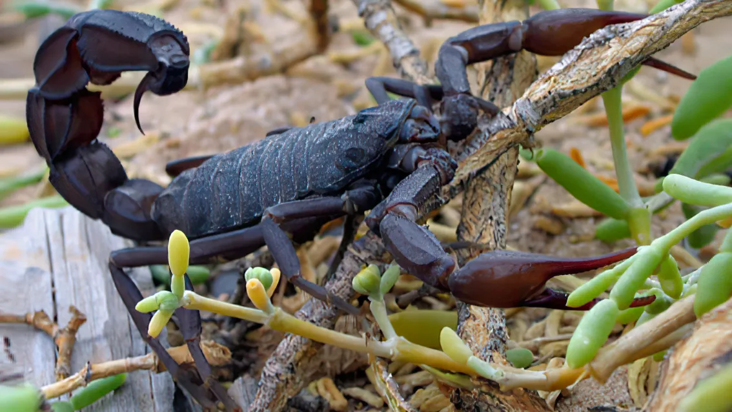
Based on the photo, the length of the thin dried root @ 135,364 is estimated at 29 mm.
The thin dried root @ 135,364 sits 141 mm from the camera.
